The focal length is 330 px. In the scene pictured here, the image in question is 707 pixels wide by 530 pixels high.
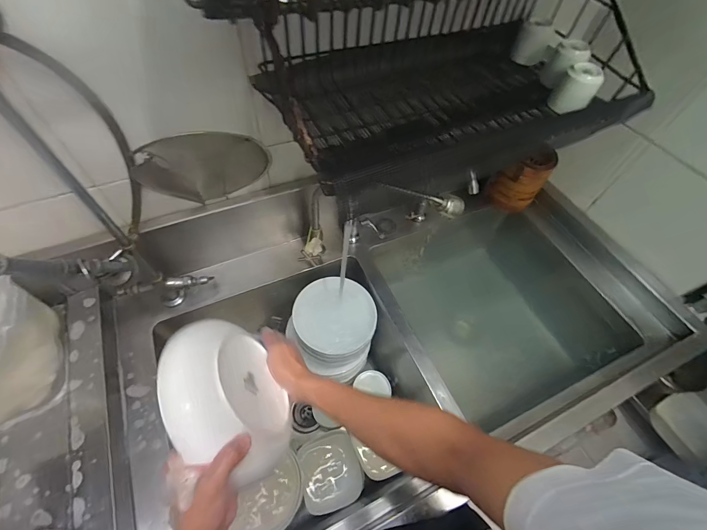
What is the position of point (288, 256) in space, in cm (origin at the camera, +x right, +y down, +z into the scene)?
(-16.6, -2.1, 84.0)

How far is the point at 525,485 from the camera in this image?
10.08 inches

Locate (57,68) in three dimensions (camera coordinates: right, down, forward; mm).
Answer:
(-378, -251, 417)

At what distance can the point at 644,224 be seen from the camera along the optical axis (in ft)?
2.389

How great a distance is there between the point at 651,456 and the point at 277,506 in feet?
4.121

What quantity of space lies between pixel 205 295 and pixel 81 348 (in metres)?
0.241

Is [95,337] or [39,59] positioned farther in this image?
[95,337]

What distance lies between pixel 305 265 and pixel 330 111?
0.392 metres

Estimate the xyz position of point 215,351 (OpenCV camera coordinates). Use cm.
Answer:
(-17.2, 10.8, 40.9)

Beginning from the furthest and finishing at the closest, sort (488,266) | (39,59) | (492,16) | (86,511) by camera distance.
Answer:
(488,266), (492,16), (86,511), (39,59)

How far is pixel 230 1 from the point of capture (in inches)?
7.75

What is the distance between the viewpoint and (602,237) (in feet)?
2.819

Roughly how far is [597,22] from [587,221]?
468mm

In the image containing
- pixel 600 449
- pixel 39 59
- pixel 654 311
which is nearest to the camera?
pixel 39 59

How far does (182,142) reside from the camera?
0.525 m

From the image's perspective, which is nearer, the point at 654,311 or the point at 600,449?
the point at 654,311

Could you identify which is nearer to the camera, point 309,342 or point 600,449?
point 309,342

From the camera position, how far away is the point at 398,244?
0.885 m

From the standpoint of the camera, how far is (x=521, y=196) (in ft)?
3.031

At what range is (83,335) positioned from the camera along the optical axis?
643 mm

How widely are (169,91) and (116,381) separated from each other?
1.756 feet

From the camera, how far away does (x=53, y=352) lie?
59.8 centimetres

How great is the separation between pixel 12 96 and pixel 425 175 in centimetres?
75.0
